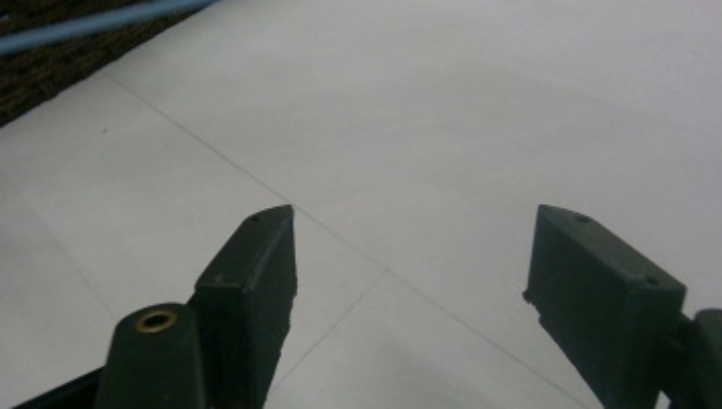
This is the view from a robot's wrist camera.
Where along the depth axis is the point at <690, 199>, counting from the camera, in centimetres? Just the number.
18.4
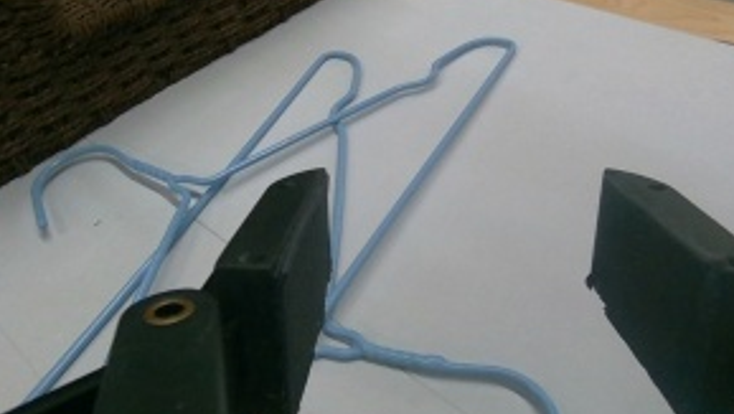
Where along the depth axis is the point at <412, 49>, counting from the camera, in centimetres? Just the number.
37.2
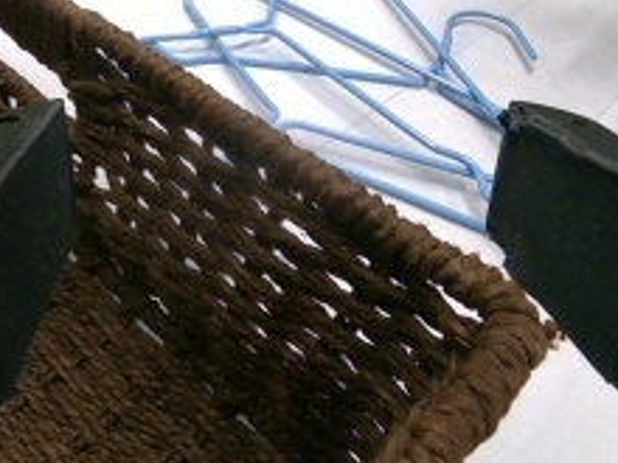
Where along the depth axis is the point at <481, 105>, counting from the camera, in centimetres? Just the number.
36.4
